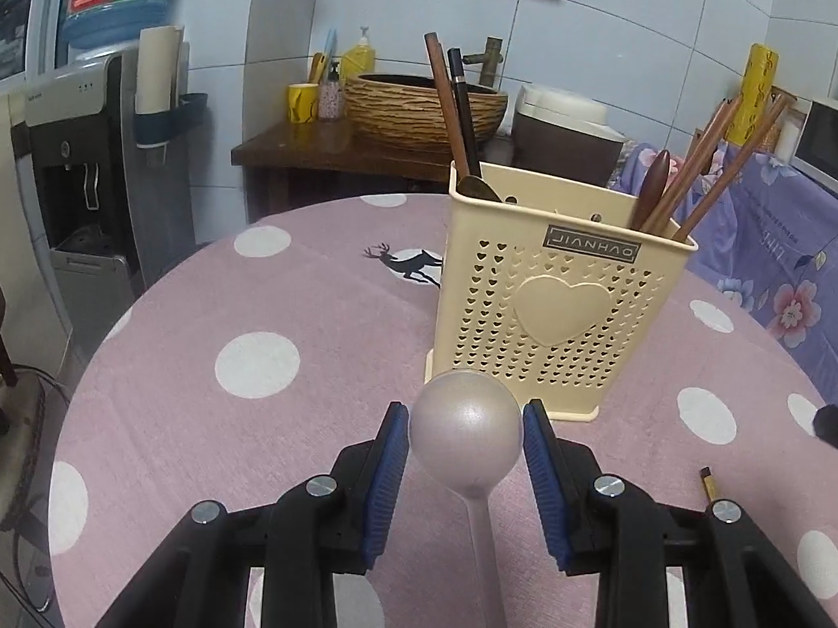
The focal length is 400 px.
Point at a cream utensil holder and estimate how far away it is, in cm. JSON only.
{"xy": [550, 291], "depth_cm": 21.3}
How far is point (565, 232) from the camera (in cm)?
19.1
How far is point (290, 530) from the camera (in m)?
0.062
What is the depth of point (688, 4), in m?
0.847
